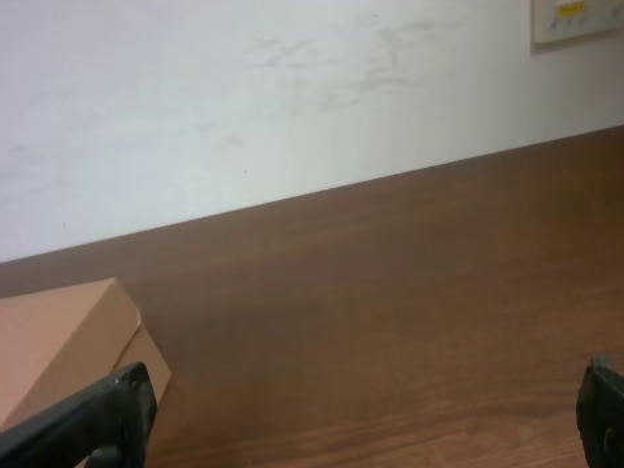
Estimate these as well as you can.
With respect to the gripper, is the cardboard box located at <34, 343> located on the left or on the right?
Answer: left
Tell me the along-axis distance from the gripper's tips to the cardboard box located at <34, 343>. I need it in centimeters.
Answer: approximately 12.5 cm
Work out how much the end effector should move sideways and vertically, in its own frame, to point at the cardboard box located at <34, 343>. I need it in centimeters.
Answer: left by 19.4 cm, then down by 9.4 cm
